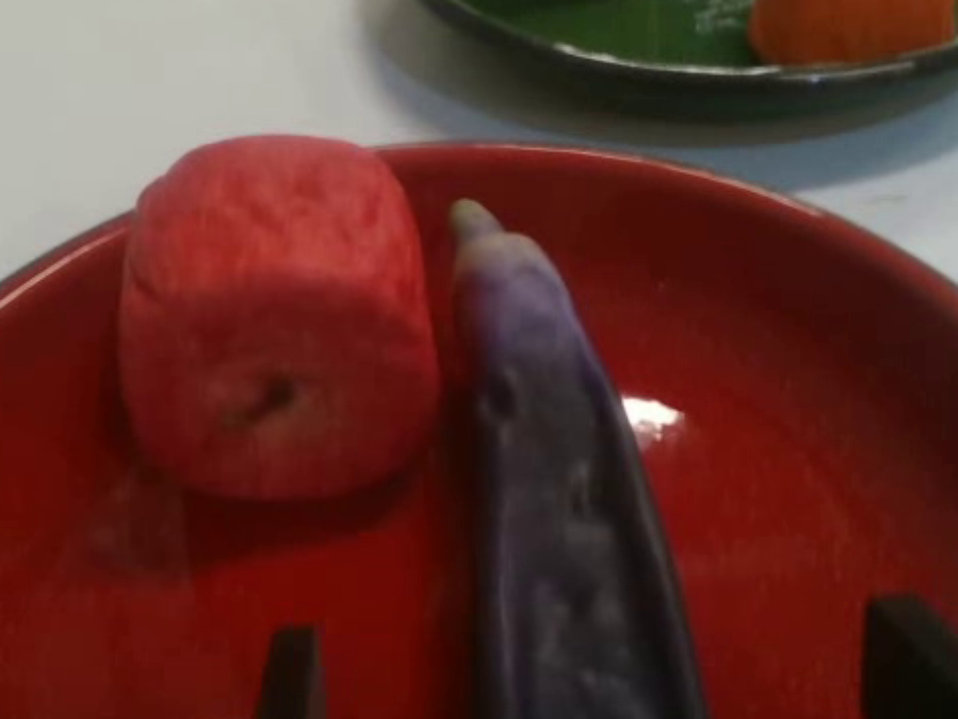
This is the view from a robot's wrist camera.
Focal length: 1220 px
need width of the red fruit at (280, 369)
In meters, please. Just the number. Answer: 0.059
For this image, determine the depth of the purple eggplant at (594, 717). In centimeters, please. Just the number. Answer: 18.7
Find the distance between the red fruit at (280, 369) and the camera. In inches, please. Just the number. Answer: 9.3
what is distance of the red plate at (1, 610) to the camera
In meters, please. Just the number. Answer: 0.243
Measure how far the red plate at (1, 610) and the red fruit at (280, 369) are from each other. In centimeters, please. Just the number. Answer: 7.3
